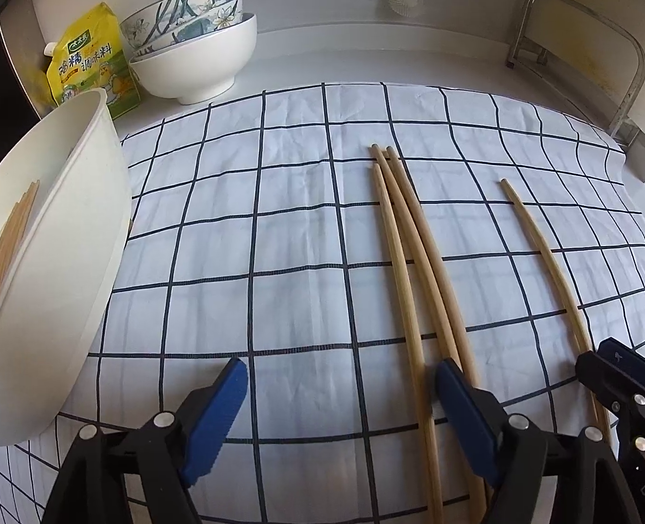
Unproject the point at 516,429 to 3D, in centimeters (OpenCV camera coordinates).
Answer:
(5.4, 4.6, 5.8)

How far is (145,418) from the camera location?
0.349 ft

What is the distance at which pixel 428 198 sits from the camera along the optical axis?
0.162 meters

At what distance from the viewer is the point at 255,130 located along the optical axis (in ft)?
0.641

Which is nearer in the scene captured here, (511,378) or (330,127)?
(511,378)

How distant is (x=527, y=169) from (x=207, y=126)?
25.3 centimetres

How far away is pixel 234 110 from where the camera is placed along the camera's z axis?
8.05 inches

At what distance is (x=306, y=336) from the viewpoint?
0.407ft

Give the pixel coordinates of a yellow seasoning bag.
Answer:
[91, 58]

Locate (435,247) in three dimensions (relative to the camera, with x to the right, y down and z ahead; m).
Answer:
(0.058, -0.008, 0.142)

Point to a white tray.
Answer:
[58,262]

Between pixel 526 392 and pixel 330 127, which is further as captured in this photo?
pixel 330 127

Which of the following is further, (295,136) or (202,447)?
(295,136)

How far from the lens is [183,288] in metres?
0.141

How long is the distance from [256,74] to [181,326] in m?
0.289

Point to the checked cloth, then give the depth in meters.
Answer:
[257,252], 0.148 meters

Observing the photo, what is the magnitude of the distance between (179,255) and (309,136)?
0.386ft

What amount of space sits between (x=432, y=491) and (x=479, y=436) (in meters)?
0.049

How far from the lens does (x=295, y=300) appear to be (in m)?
0.133

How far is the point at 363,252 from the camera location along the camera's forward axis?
0.476ft
